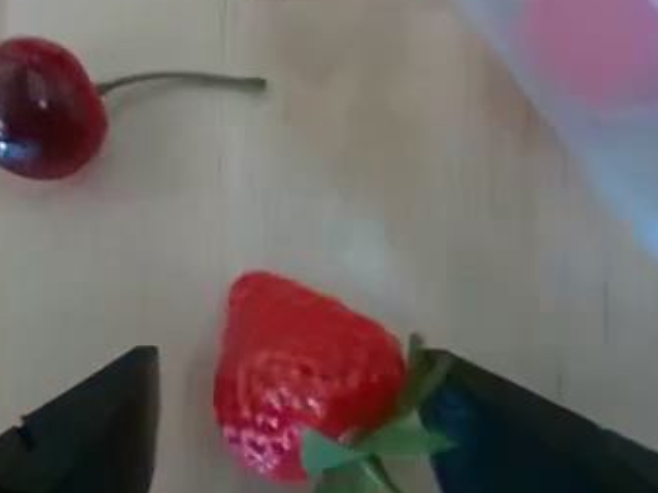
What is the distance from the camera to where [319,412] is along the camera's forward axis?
117 millimetres

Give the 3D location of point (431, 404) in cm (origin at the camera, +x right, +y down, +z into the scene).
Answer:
(1.6, 2.5, 10.3)

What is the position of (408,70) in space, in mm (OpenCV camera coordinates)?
(17, -38, 142)

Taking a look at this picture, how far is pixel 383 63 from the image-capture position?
14.1 cm

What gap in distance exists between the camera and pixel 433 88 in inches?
5.61

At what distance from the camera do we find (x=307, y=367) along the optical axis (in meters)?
0.119

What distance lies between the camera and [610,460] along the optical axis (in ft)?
0.233

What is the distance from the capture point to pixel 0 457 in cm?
6.1

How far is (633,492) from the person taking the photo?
0.065 meters

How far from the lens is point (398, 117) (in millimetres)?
140

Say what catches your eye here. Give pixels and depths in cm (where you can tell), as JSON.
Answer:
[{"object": "dark cherry", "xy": [30, 107]}, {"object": "red strawberry", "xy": [299, 393], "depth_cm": 11.8}]
